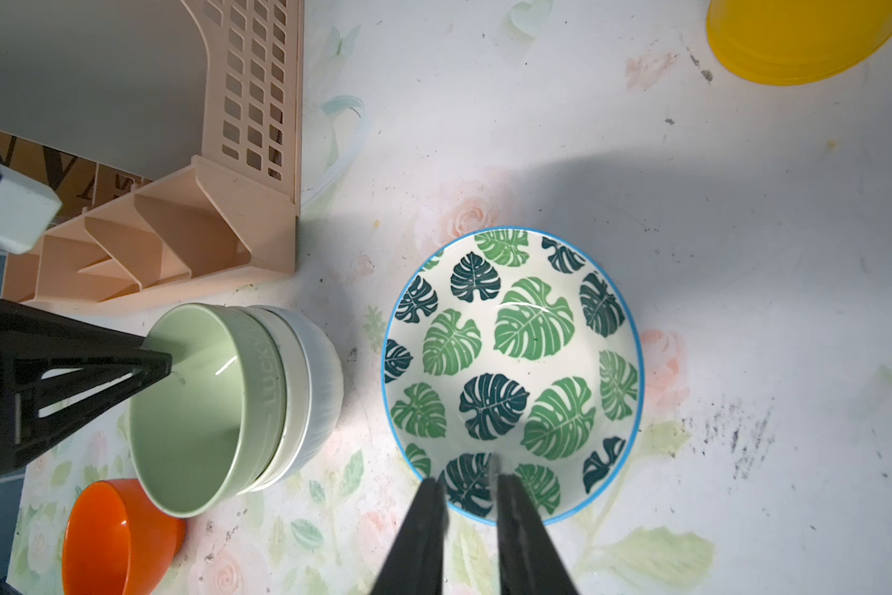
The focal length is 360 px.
Question: sideways offset the yellow pencil cup vs gripper
Report lengths in centimeters. Return JSON. Positive means right.
Answer: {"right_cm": 16.0}

Question: In the picture from the camera on the wrist, what's the up/down difference between the yellow pencil cup and the gripper's direction line (centimeters)? Return JSON. Use signs: + is down.
Answer: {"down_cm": -11.7}

Question: the green-leaf bowl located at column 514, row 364 less than 20 centimetres from the end effector fingertips
Return JSON.
Answer: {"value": true}

Question: After going 26 centimetres forward, am I still short of the yellow pencil cup? Return JSON.
Answer: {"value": false}

